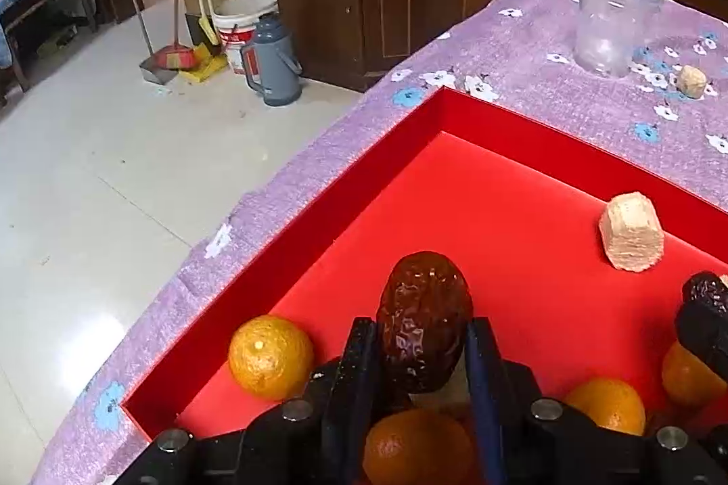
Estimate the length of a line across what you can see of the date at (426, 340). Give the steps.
Physical size ≈ 4.3 cm
Endpoints: (420, 252), (431, 393)
Apparent size = √((431 - 420)² + (393 - 252)²) = 141 px
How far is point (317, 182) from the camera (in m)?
0.230
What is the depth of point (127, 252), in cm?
110.3
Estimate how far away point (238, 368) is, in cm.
13.5
